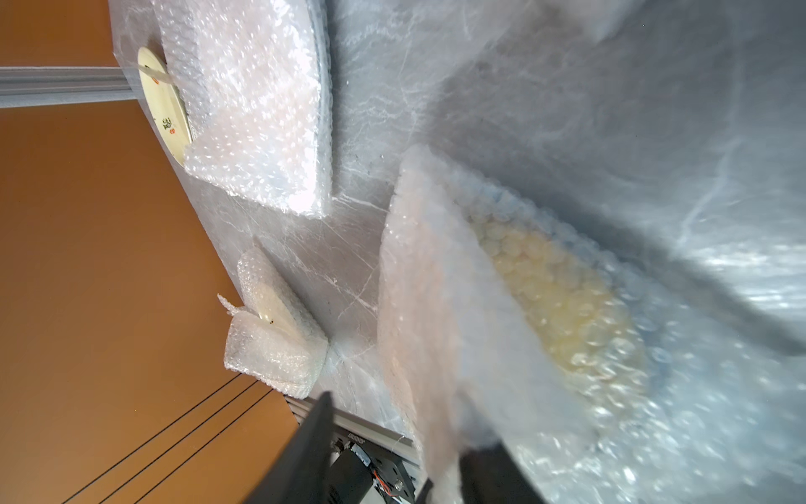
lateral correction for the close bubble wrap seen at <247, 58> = left
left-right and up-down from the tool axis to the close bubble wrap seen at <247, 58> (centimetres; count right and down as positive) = -10, -11
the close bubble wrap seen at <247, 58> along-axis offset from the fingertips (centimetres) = 16
